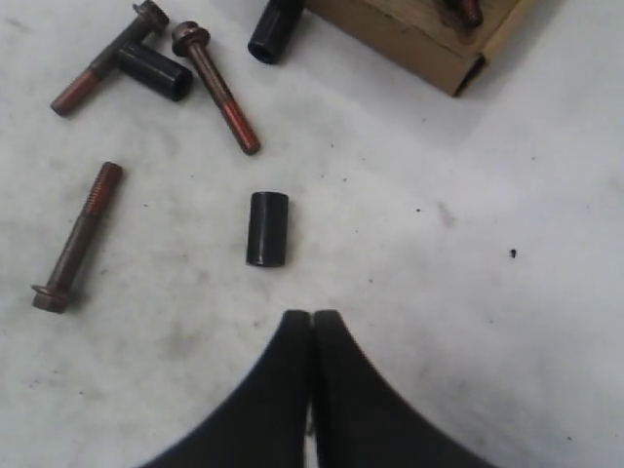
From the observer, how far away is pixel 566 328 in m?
0.21

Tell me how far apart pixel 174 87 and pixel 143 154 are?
0.114ft

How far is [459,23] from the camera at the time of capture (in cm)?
19.6

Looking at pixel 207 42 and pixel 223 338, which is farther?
pixel 207 42

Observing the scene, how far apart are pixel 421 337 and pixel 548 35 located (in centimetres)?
15.5

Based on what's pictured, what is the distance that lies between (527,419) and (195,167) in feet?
0.60

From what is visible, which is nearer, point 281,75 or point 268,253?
point 268,253

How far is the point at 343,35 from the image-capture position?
23.5 cm

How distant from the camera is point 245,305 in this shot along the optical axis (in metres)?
0.21

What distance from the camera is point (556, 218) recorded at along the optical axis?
8.43 inches

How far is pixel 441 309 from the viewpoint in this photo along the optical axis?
0.21 m

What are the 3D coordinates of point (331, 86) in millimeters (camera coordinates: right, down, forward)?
(9, -60, 230)

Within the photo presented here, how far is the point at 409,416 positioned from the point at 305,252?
144 mm

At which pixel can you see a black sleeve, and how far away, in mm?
[265, 227], 203 mm

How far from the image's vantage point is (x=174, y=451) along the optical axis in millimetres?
62

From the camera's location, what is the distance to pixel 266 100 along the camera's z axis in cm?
23.0

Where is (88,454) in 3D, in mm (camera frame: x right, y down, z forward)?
(-95, 103, 205)
